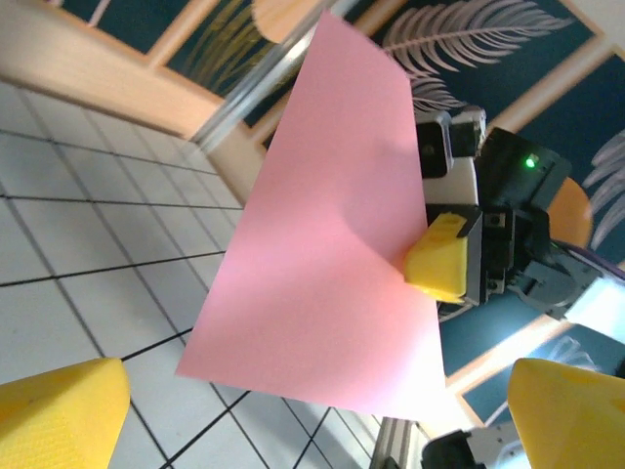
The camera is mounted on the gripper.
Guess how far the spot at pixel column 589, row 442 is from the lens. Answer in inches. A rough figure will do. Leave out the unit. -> 3
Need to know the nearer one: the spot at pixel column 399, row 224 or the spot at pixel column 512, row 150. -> spot at pixel column 399, row 224
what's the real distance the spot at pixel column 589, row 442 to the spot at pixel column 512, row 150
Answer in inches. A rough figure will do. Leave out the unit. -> 11
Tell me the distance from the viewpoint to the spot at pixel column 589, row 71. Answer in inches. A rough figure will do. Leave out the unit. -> 27
